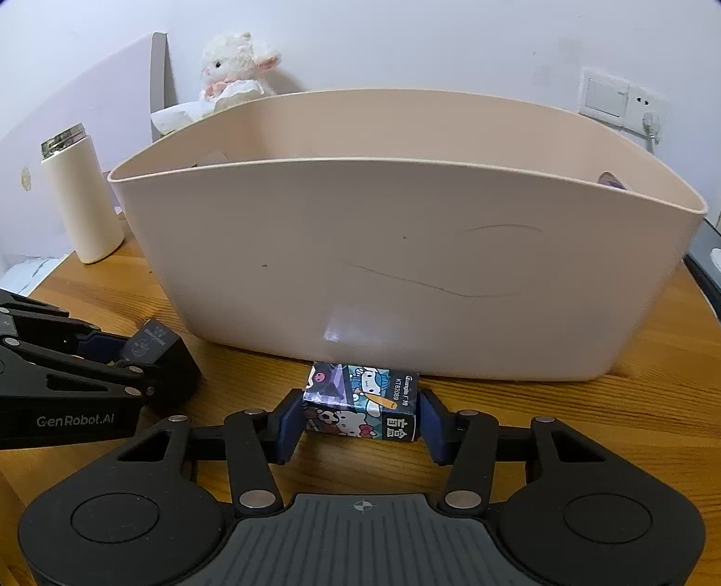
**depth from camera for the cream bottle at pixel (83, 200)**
Roughly 0.271 m

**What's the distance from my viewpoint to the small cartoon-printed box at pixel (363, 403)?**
Roughly 0.128 m

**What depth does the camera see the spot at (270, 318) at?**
Roughly 0.163 m

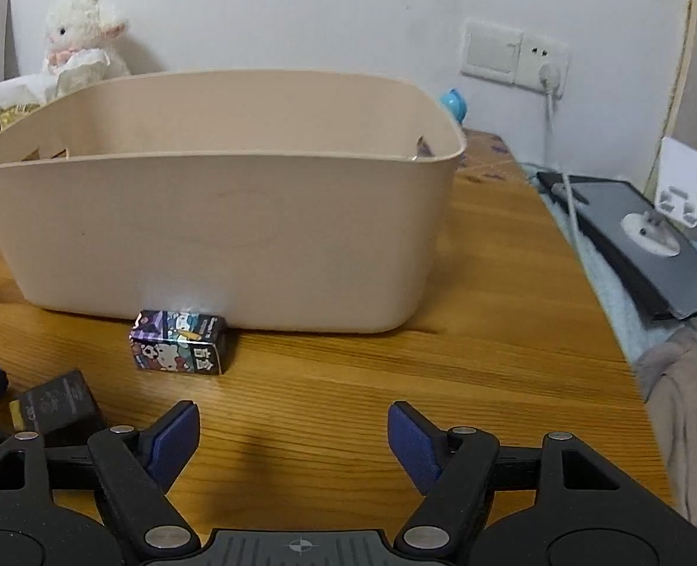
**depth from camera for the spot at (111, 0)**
Roughly 0.532 m

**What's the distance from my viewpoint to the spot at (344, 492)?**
Roughly 0.185 m

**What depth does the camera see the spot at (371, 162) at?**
Roughly 0.182 m

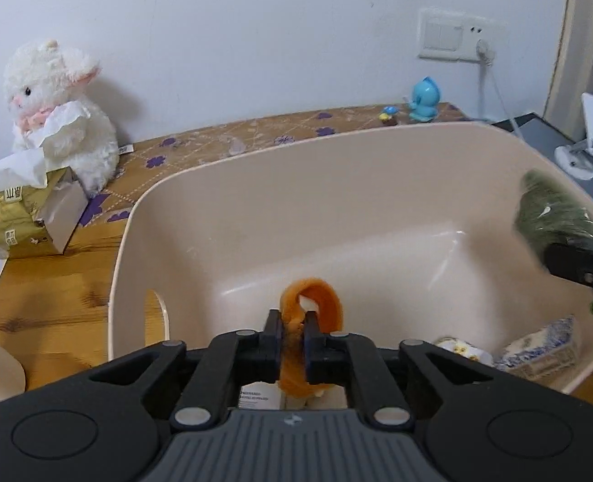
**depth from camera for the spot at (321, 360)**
Roughly 0.097 m

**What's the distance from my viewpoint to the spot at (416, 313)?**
Roughly 0.262 m

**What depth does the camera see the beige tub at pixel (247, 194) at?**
Roughly 0.240 m

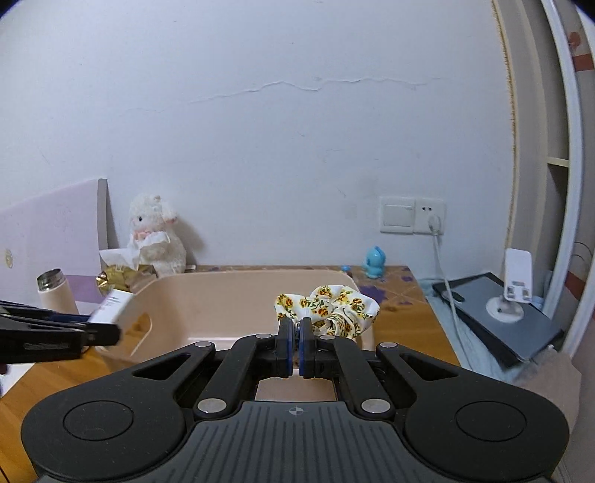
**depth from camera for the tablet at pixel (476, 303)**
Roughly 0.542 m

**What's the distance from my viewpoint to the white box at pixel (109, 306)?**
Roughly 0.208 m

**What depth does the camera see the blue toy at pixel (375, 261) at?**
Roughly 0.616 m

